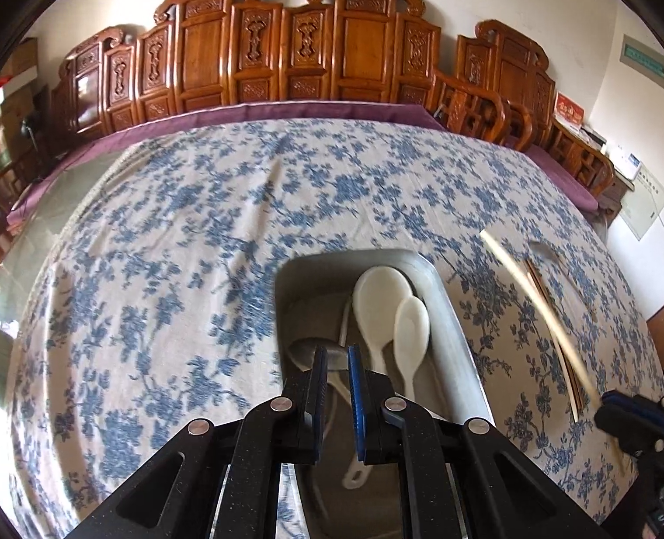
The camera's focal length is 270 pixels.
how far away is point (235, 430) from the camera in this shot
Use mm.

69mm

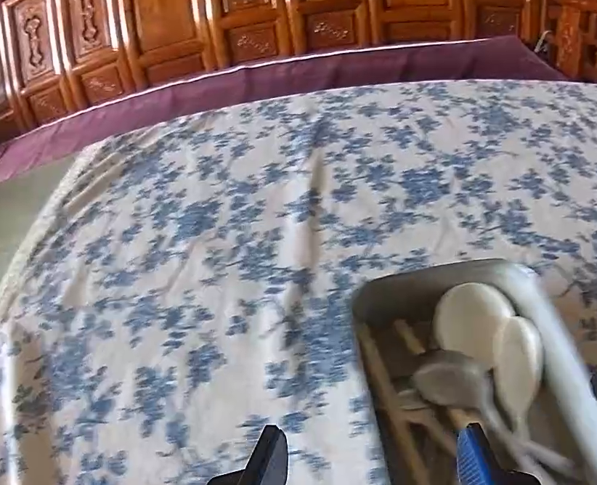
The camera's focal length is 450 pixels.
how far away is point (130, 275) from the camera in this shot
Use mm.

403mm

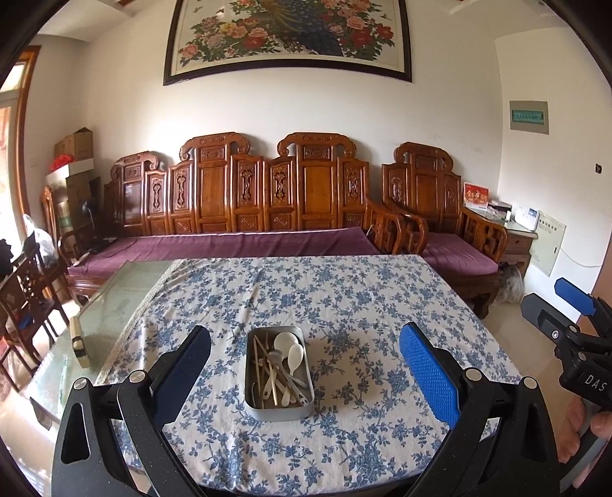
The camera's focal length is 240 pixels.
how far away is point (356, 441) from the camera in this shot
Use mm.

311mm

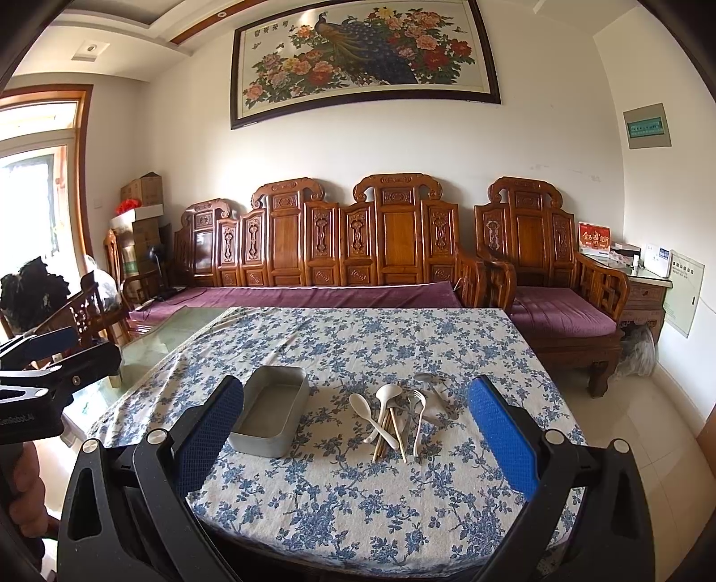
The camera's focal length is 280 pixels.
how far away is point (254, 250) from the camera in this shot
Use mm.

1715mm

